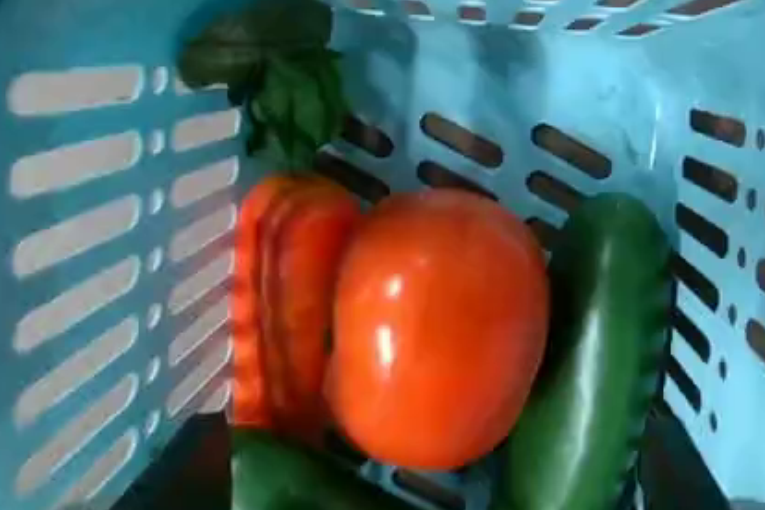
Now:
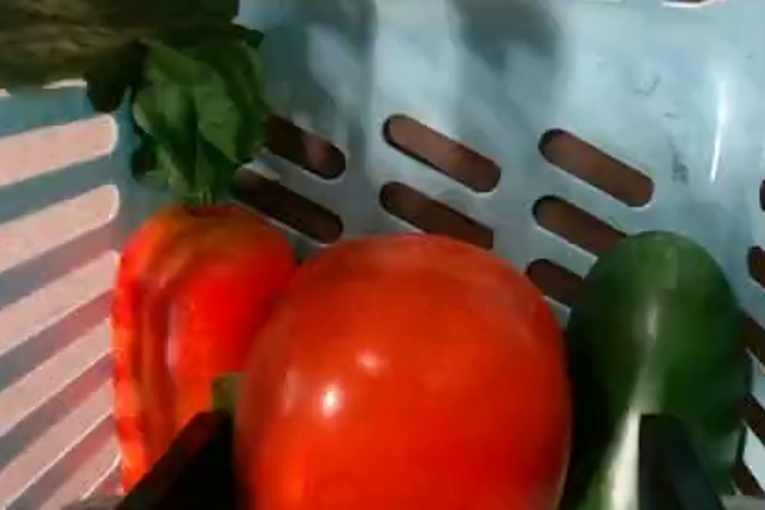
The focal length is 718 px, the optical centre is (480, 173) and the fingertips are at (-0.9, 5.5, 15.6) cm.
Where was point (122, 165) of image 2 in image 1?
[242, 144]
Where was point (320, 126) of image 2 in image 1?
[373, 120]
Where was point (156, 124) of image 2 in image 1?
[268, 116]
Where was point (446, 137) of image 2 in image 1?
[465, 129]
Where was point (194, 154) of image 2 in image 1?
[293, 137]
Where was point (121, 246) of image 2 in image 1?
[238, 201]
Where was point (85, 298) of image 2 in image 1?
[221, 232]
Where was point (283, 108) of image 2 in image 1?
[350, 106]
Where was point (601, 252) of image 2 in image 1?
[571, 210]
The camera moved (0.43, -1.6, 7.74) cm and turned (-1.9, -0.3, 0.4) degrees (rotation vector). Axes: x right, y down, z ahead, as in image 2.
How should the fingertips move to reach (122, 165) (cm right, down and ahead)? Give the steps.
Match in image 1: (242, 144)
Lens distortion: small
Without the rotation = (242, 144) rotated by (1.9, 0.3, -0.4) degrees = (245, 122)
Shift in x = 245 - 122 = 123 px
Pixels from centre = 245 - 480 = -235 px
Depth = (focal length * move right - pixels from centre * move ahead) / shift = (718 * 0.43 - (-235) * 7.74) / 123 = (308.74 - (-1818.9)) / 123 = 2127.64 / 123 = 17.3 cm
Right of the camera = (x - centre x) * depth / focal length = (122 - 480) * 17.3 / 718 = -8.6 cm
Down from the camera = (y - centre y) * depth / focal length = (165 - 173) * 17.3 / 718 = -0.2 cm
From the fingertips = (right, down, depth) - fingertips = (-8.6, -0.2, 17.3) - (-0.9, 5.5, 15.6) = (-7.7, -5.7, 1.7) cm
Would closing now pinch that exact spot? no
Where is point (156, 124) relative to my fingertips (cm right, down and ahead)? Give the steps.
Match in image 1: (268, 116)
Lens distortion: small
Without the rotation = (268, 116) rotated by (1.9, 0.3, -0.4) degrees = (271, 94)
Shift in x = 271 - 156 = 115 px
Pixels from centre = 271 - 480 = -209 px
Depth = (focal length * move right - pixels from centre * move ahead) / shift = (718 * 0.43 - (-209) * 7.74) / 115 = (308.74 - (-1617.66)) / 115 = 1926.4 / 115 = 16.8 cm
Right of the camera = (x - centre x) * depth / focal length = (156 - 480) * 16.8 / 718 = -7.6 cm
Down from the camera = (y - centre y) * depth / focal length = (124 - 173) * 16.8 / 718 = -1.1 cm
From the fingertips = (right, down, depth) - fingertips = (-7.6, -1.1, 16.8) - (-0.9, 5.5, 15.6) = (-6.7, -6.6, 1.2) cm
Would closing now pinch that exact spot? no
